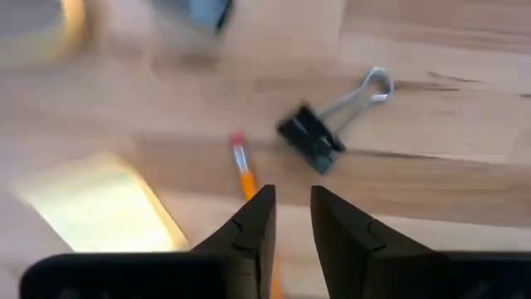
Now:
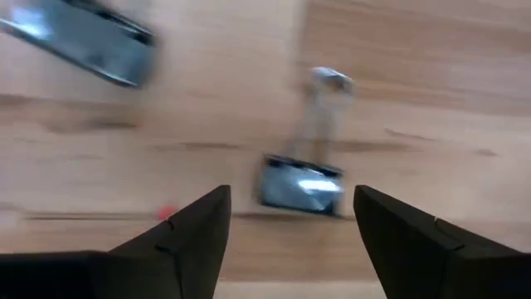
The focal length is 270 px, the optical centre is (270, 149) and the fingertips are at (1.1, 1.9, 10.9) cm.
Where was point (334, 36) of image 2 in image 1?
out of view
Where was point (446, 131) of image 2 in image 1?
[492, 74]
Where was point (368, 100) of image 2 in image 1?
[412, 44]
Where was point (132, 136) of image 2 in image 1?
[212, 76]
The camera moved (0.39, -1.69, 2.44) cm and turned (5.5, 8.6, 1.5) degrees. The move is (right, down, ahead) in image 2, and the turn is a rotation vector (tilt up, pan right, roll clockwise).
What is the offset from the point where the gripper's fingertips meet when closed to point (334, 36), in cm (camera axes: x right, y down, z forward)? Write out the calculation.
Same point in image 1: out of view, so can't triangulate
Estimated depth ≈ 9.3 cm
Right of the camera = (x − centre x) × depth / focal length = (334 − 270) × 9.3 / 270 = 2.2 cm
Down from the camera = (y − centre y) × depth / focal length = (36 − 149) × 9.3 / 270 = -3.9 cm
Offset = (right, down, depth) − fingertips = (2.2, -3.9, 9.3) − (1.1, 1.9, 10.9) = (1.1, -5.8, -1.6) cm
Would closing now pinch that exact spot? no
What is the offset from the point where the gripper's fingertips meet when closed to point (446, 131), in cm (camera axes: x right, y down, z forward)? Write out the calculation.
Same point in image 1: (492, 74)
Lens distortion: small
With the camera's turn undone = (492, 74) rotated by (-5.5, -8.6, -1.5) degrees = (426, 103)
Disparity in y = 103 − 131 = -28 px
Pixels from centre = 103 − 149 = -46 px
Depth = (focal length × move down − pixels from centre × move ahead) / disparity = (270 × (-1.69) − (-46) × 2.44) / (-28) = (-456.3 − (-112.24)) / (-28) = -344.06 / (-28) = 12.3 cm
Right of the camera = (x − centre x) × depth / focal length = (446 − 270) × 12.3 / 270 = 8.0 cm
Down from the camera = (y − centre y) × depth / focal length = (131 − 149) × 12.3 / 270 = -0.8 cm
Offset = (right, down, depth) − fingertips = (8.0, -0.8, 12.3) − (1.1, 1.9, 10.9) = (6.9, -2.7, 1.4) cm
Would closing now pinch that exact spot? no
